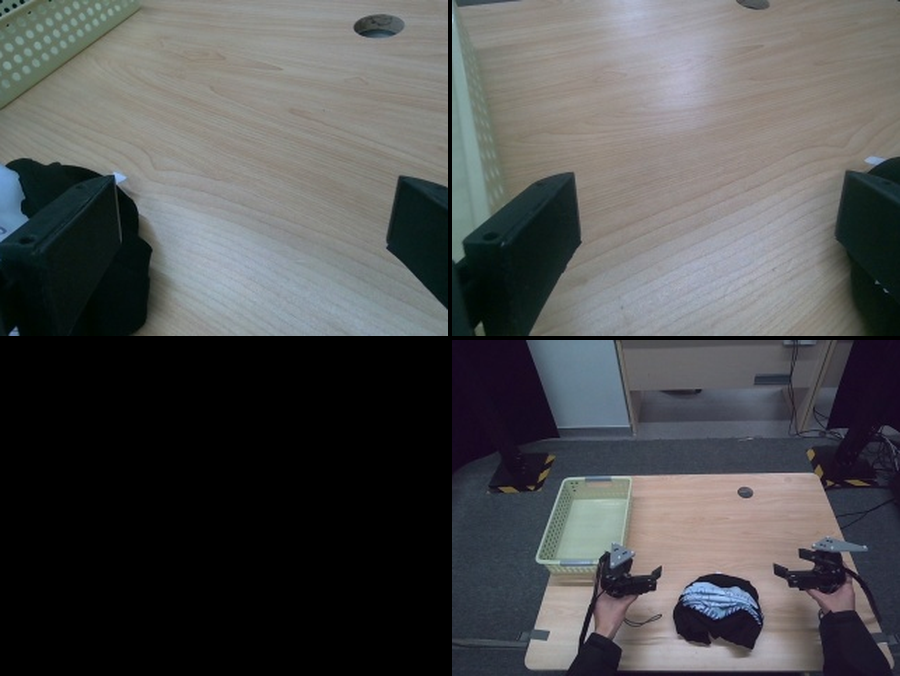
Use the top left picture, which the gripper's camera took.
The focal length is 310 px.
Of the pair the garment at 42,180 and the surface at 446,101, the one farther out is the surface at 446,101.
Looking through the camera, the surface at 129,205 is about 21 centimetres away.
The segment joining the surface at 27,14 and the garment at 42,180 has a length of 27 centimetres.
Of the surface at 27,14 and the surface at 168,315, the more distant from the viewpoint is the surface at 27,14.
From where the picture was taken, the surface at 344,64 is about 29 centimetres away.
